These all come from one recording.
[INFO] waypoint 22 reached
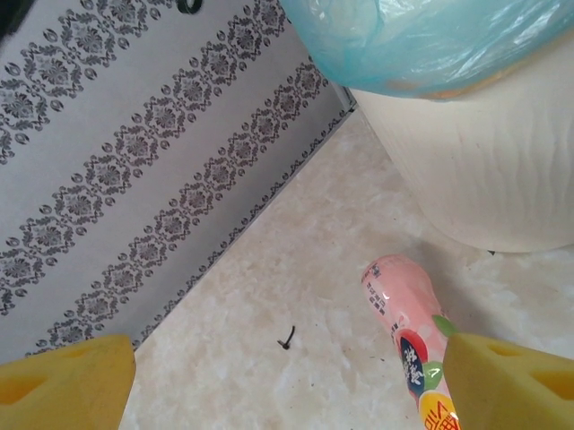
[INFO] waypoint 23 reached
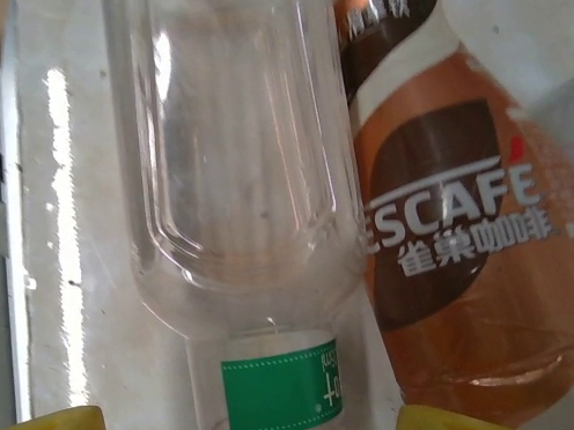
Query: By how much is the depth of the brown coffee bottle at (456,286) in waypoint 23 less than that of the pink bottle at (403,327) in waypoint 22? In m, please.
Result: 0.202 metres
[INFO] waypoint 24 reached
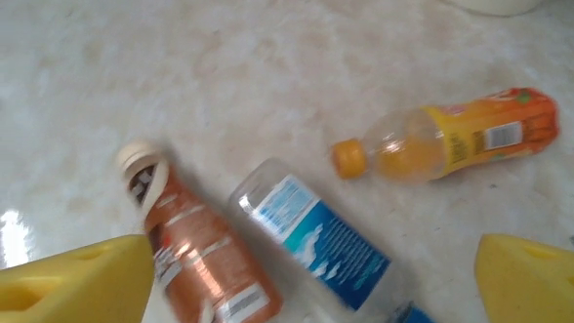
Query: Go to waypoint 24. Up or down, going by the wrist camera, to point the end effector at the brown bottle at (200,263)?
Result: down
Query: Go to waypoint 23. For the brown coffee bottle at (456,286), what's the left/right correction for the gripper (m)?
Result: right by 0.048 metres
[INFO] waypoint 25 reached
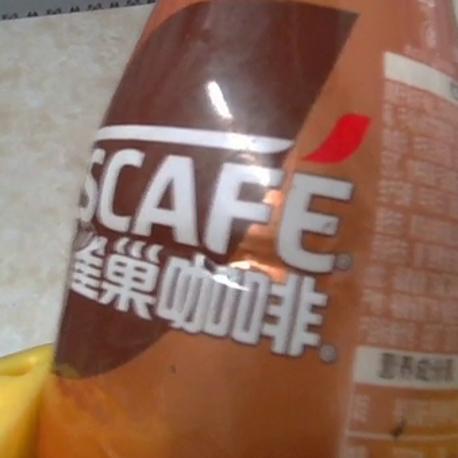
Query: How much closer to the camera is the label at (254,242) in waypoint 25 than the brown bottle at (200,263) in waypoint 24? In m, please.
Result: 0.172 metres
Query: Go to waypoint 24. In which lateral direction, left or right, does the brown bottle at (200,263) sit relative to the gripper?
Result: left
